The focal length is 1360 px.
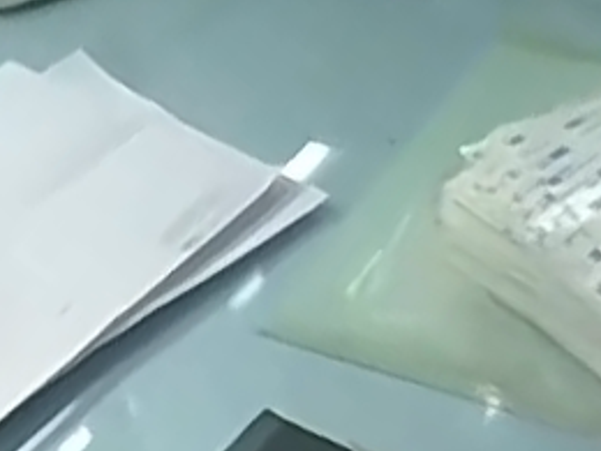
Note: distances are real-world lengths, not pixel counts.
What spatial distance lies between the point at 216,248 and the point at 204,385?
3.15 inches

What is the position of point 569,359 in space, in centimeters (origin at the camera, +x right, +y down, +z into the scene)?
(12.1, 6.0, 60.2)

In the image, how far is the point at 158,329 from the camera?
663mm

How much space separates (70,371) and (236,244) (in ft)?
0.341

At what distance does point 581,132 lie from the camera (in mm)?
661

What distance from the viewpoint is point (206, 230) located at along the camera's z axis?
2.299 ft

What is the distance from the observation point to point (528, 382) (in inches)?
23.87

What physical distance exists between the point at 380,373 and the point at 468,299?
0.188 feet

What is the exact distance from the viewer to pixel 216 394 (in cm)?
63.7

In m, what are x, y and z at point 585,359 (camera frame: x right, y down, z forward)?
(0.128, 0.060, 0.602)

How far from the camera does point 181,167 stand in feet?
2.495

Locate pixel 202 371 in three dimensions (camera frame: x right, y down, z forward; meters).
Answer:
(-0.046, 0.068, 0.645)

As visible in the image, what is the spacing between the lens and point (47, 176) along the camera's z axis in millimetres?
760

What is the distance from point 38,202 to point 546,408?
0.305 metres

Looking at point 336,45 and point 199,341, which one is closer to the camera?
point 199,341

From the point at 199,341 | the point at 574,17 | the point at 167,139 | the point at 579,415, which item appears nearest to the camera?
the point at 579,415

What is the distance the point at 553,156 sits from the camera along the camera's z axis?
2.128 feet

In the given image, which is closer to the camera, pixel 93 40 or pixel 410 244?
pixel 410 244

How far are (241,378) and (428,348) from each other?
0.296ft

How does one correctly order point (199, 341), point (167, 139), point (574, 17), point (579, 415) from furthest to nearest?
point (574, 17), point (167, 139), point (199, 341), point (579, 415)

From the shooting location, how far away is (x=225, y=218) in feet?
2.303

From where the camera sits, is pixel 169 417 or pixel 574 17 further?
pixel 574 17

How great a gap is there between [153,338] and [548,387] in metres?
0.191
